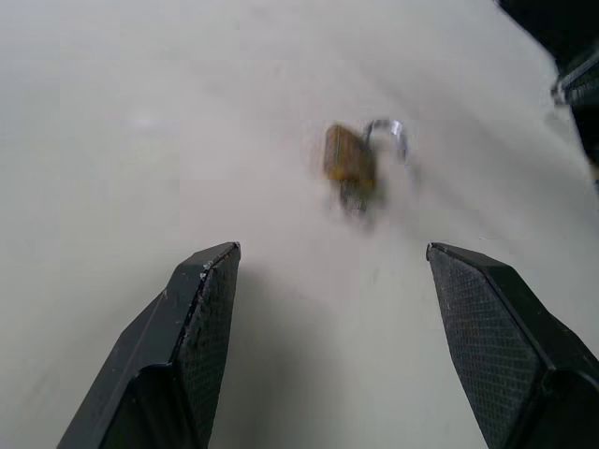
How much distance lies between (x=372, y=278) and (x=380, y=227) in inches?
0.95

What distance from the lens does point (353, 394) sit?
0.100 meters

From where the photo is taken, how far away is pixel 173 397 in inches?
2.43

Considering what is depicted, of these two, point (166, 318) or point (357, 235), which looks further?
point (357, 235)

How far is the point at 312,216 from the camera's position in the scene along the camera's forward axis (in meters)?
0.131

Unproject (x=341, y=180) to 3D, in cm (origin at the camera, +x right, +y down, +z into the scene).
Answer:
(1.6, -1.8, 14.4)

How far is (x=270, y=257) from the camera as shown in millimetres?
113

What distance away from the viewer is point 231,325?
0.094 meters

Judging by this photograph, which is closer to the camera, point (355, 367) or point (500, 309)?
point (500, 309)

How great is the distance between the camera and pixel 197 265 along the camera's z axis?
7.8 cm

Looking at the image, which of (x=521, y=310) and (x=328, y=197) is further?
(x=328, y=197)

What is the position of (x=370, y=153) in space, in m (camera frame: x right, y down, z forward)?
(0.031, -0.032, 0.162)

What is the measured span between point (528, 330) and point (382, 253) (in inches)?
2.95

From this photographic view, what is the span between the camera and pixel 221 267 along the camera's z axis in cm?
8.2

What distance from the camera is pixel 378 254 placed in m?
0.135

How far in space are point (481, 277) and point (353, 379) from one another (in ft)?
0.160

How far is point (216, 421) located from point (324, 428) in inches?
1.10

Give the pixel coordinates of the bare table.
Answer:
[140,121]
